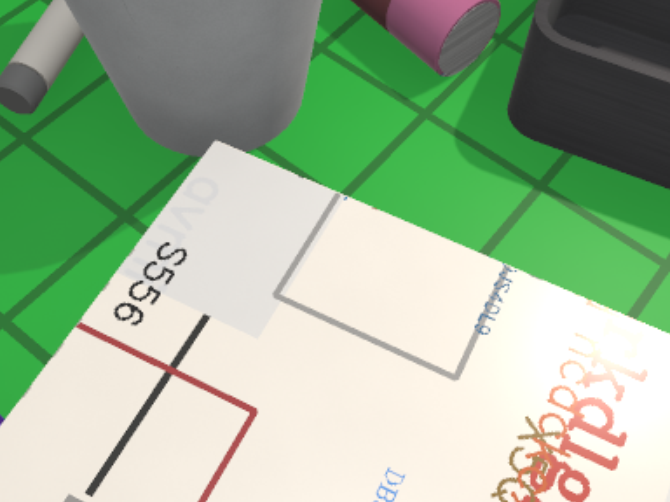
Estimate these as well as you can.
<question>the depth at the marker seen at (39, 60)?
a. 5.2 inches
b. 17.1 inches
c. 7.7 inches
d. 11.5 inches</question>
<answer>d</answer>
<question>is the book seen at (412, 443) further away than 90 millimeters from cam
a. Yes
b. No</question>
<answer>a</answer>
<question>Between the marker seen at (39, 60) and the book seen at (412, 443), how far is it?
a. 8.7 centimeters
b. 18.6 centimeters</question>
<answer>b</answer>
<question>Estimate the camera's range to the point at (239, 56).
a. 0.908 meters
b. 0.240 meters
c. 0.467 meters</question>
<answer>b</answer>
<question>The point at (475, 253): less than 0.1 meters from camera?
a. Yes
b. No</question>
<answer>b</answer>
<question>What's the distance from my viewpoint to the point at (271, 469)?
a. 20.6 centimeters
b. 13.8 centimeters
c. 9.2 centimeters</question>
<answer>a</answer>
